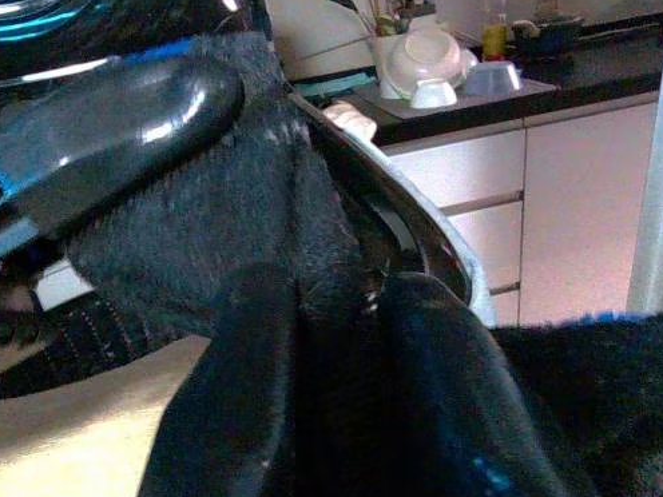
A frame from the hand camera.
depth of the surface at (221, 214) About 10.8 centimeters.
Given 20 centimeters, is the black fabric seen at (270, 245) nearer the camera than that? Yes.
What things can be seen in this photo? There are black gripper fingers, dark fluffy fabric, a shiny black rounded object, white cabinets and drawers, a dark countertop, and some bowls and other kitchen items.
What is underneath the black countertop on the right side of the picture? White cabinets and drawers
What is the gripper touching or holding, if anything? It seems to be touching or holding dark fluffy fabric between its two black fingers.
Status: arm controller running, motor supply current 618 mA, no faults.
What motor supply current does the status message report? The reported motor supply current is 618 mA.
